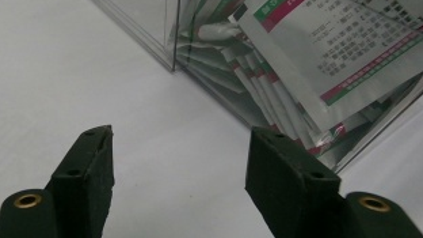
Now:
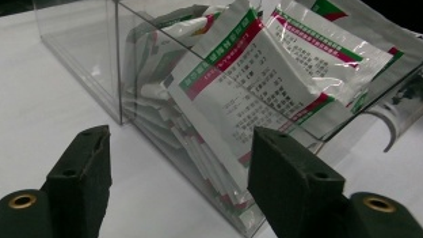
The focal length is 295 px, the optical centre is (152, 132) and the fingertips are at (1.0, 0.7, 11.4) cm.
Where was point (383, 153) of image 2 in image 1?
out of view
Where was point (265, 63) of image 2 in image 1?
out of view
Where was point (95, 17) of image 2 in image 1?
out of view
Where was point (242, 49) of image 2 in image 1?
out of view
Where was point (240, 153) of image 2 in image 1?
[324, 88]
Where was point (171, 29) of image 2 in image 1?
out of view
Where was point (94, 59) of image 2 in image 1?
[140, 7]
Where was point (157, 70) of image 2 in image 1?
[218, 9]
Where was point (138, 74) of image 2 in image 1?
[196, 14]
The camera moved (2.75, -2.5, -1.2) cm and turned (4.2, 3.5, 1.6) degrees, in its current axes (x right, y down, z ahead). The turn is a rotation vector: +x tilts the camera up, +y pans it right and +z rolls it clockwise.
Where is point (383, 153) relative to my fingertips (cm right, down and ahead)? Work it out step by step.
Same point in image 1: out of view, so can't triangulate
Depth ≈ 25.3 cm
Right of the camera ≈ 20.0 cm
Down from the camera ≈ 1.8 cm
Offset = (right, down, depth) - fingertips = (20.0, 1.8, 25.3) - (1.0, 0.7, 11.4) = (19.0, 1.1, 13.9) cm
Between the fingers? no
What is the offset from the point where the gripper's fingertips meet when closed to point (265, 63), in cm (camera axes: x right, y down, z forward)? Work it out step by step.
Same point in image 1: out of view, so can't triangulate
Depth ≈ 14.4 cm
Right of the camera = (x - centre x) · depth / focal length = (265 - 152) · 14.4 / 295 = 5.5 cm
Down from the camera = (y - centre y) · depth / focal length = (63 - 132) · 14.4 / 295 = -3.4 cm
Offset = (right, down, depth) - fingertips = (5.5, -3.4, 14.4) - (1.0, 0.7, 11.4) = (4.5, -4.1, 3.0) cm
Between the fingers? no
